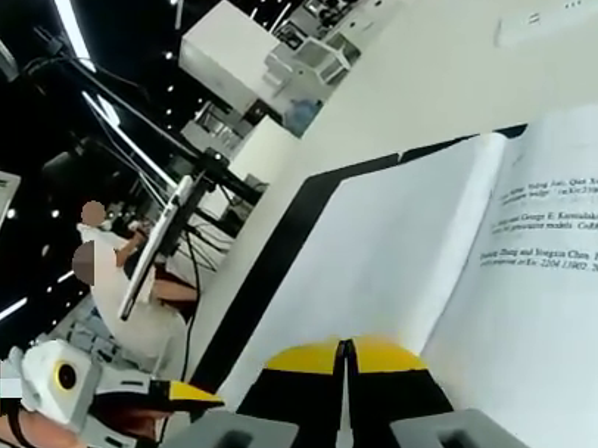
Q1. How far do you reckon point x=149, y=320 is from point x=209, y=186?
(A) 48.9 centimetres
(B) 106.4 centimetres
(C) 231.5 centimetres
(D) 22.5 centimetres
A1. B

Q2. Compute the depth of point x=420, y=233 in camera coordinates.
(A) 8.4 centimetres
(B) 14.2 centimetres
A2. B

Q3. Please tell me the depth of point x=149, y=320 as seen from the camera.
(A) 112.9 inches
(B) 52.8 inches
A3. B

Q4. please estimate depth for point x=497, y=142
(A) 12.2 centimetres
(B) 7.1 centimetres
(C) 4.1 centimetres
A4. A

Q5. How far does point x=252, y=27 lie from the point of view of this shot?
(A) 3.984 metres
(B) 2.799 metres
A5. A

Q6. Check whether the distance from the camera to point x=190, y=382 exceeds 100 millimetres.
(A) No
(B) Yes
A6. B

